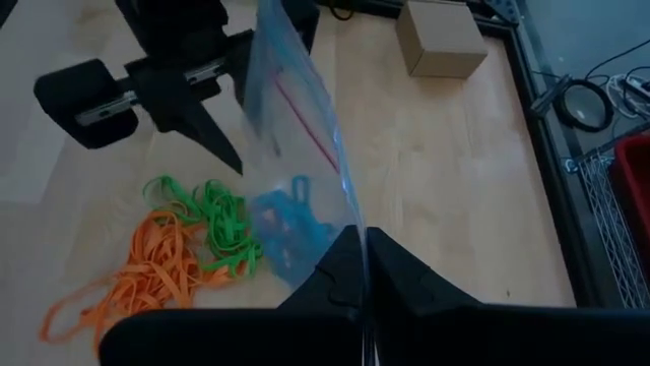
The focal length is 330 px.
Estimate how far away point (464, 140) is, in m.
0.470
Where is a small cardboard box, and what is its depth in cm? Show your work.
Location: (439, 35)
Edges: (398, 39), (482, 39)
Apparent size = 482 - 398 = 84 px
True size ≈ 12.4 cm
Distance = focal length × true size / apparent size = 330 × 12.4 / 84 = 48.7 cm
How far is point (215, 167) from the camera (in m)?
0.379
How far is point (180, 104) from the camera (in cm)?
21.3
